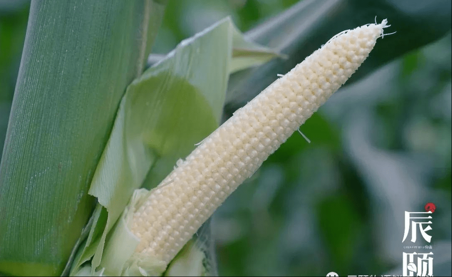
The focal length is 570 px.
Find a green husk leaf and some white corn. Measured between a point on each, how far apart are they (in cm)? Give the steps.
Green husk leaf: at (164, 128), depth ≈ 24.2 cm
White corn: at (244, 144), depth ≈ 20.8 cm
Offset across the image ≈ 3.3 cm
Depth offset = 24.2 − 20.8 = 3.4 cm
Distance = √(offset across the image² + depth offset²) = √(3.3² + 3.4²) = 4.7 cm
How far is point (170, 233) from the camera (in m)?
0.225
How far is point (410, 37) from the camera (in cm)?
27.5
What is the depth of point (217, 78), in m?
0.245
